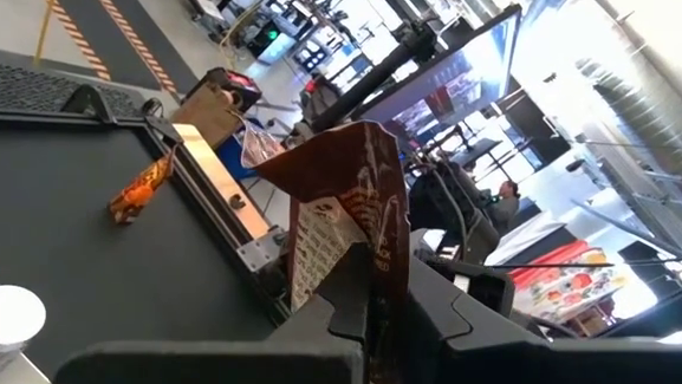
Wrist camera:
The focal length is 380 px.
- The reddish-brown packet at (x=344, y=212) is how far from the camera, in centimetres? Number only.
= 11.4
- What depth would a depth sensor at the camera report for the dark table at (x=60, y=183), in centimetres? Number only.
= 48.7
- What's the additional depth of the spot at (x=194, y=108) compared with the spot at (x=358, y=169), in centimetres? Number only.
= 222.0
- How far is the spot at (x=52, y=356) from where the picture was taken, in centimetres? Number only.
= 35.8
